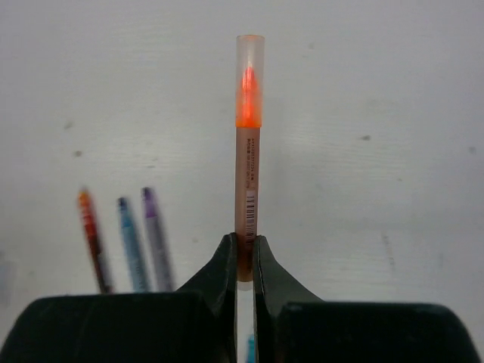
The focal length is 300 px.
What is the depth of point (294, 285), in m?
0.086
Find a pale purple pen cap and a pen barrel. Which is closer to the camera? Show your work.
Pale purple pen cap: pixel (150, 204), depth ≈ 25.5 cm
Pen barrel: pixel (247, 141), depth ≈ 13.0 cm
Comparison: 13.0 < 25.5
Closer: pen barrel
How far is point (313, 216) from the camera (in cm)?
23.6
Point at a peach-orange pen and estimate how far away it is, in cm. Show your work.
Location: (249, 44)
Endpoints: (236, 157), (259, 158)
Size in pixels = √((259 − 236)² + (158 − 157)²) = 23 px
Actual size ≈ 1.0 cm
Distance = focal length × actual size / size in pixels = 300 × 1.0 / 23 = 13.0 cm
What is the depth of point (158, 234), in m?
0.256
